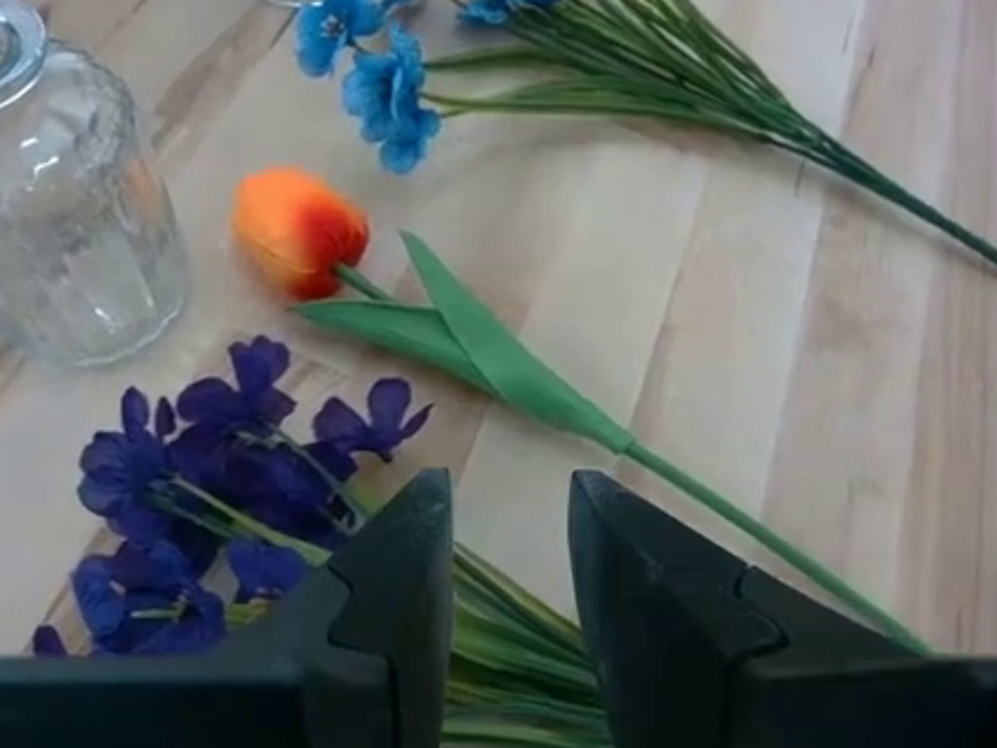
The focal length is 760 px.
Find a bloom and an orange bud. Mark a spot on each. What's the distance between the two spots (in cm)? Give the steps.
Bloom: at (342, 17), depth ≈ 24.6 cm
Orange bud: at (296, 226), depth ≈ 22.6 cm
Difference in the image plane ≈ 7.4 cm
Depth difference = 24.6 − 22.6 = 2.0 cm
Distance = √(difference in the image plane² + depth difference²) = √(7.4² + 2.0²) = 7.7 cm
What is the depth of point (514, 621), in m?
0.192
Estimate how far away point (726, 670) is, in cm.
6.0
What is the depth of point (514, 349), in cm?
22.8
